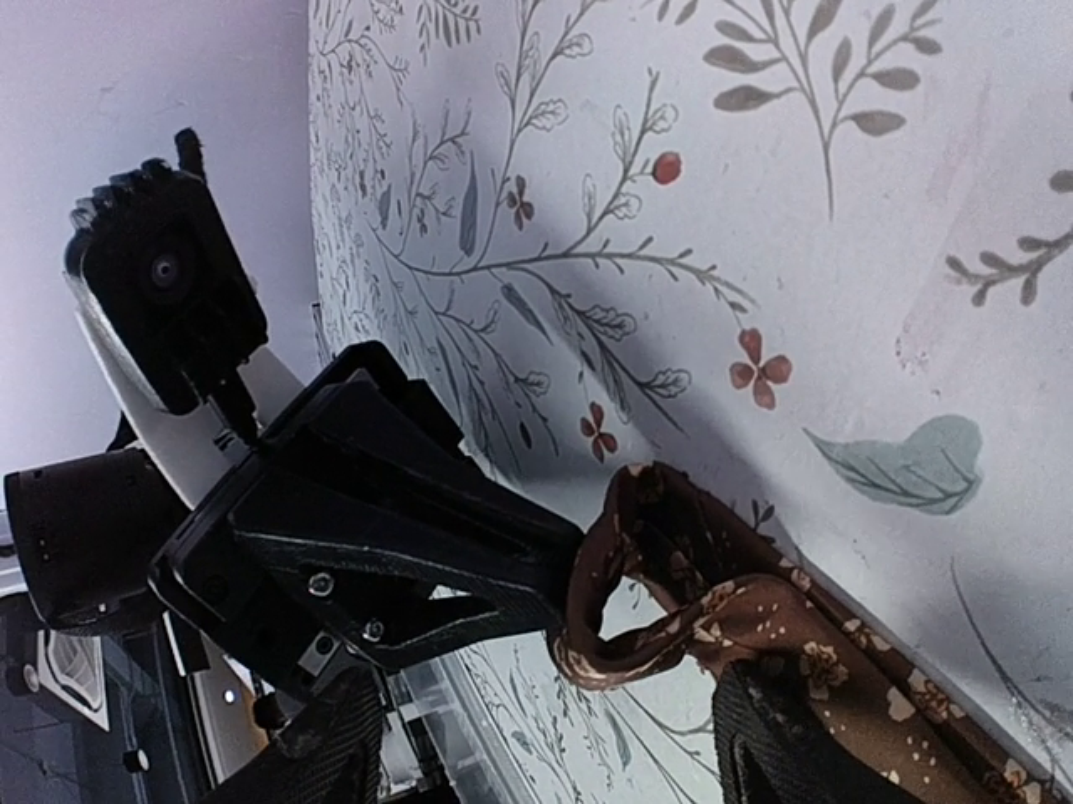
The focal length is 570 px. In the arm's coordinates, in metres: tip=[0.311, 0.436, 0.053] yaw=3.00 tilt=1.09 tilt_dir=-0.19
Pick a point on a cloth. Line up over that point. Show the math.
Cloth: at (740, 602)
Where the gripper would land: (581, 674)
Error right in the picture ≈ 0.015 m
Error up in the picture ≈ 0.018 m
Picture right, in the arm's axes = (cos(yaw), sin(yaw)) = (cos(3.00), sin(3.00)) = (-0.990, 0.141)
Picture up, in the arm's axes = (-sin(yaw), cos(yaw)) = (-0.141, -0.990)
Move = error right · picture right + error up · picture up = 0.015 · (-0.990, 0.141) + 0.018 · (-0.141, -0.990) = (-0.017, -0.016) m
Target = tip + move = (0.311, 0.436) + (-0.017, -0.016) = (0.294, 0.420) m
Distance to move = √((-0.017)² + (-0.016)²) = 0.023 m
Lined up before the move (within 0.02 m)? 0.023 ≥ 0.02, so no
